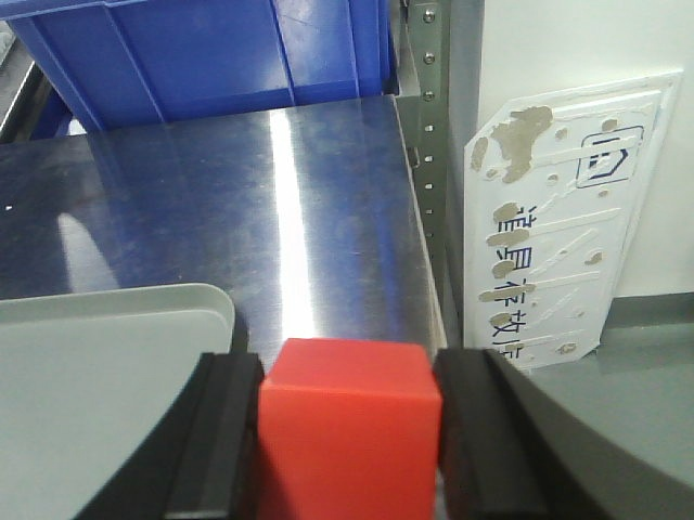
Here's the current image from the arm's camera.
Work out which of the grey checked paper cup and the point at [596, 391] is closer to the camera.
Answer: I can't answer that: there isn't a grey checked paper cup in the photo.
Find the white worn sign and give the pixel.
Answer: [558, 217]
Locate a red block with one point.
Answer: [349, 428]
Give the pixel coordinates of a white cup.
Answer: I can't tell, because I don't see any white cup.
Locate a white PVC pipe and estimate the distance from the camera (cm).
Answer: This photo doesn't show any white PVC pipe.
